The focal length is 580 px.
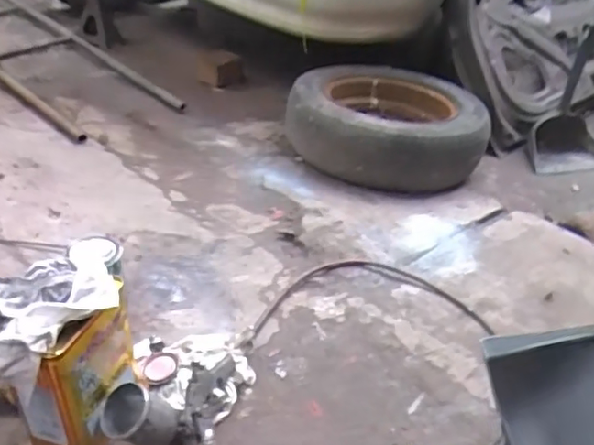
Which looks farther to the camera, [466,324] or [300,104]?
[300,104]

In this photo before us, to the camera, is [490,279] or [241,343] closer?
[241,343]

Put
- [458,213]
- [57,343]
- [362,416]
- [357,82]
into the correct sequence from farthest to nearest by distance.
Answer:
[357,82]
[458,213]
[362,416]
[57,343]

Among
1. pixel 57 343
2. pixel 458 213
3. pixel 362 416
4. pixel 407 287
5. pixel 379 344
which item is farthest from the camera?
pixel 458 213

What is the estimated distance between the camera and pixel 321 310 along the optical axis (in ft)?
3.826

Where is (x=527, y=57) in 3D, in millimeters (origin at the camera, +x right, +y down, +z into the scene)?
(740, -531, 1876)

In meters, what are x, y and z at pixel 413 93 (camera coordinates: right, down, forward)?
(0.347, -0.383, 1.739)

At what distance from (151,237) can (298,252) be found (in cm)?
33.7

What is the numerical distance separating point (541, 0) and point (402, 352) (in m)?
1.538

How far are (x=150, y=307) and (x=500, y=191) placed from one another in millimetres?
1072

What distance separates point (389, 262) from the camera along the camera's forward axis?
129.6cm

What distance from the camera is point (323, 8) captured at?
5.716 feet

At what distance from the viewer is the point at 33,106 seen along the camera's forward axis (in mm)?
1809

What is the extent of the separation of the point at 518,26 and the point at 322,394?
1.422 m

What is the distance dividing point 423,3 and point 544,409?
5.427 feet

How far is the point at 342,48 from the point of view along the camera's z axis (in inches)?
68.58

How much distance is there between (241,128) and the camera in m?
1.808

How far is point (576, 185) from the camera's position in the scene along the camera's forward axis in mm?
1758

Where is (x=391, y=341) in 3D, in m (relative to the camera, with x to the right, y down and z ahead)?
(0.179, 0.224, 1.101)

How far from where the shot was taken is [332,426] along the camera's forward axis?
967 mm

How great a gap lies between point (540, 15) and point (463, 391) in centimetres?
152.5

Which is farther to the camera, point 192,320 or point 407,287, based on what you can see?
point 407,287

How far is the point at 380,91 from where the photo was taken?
178.2 centimetres
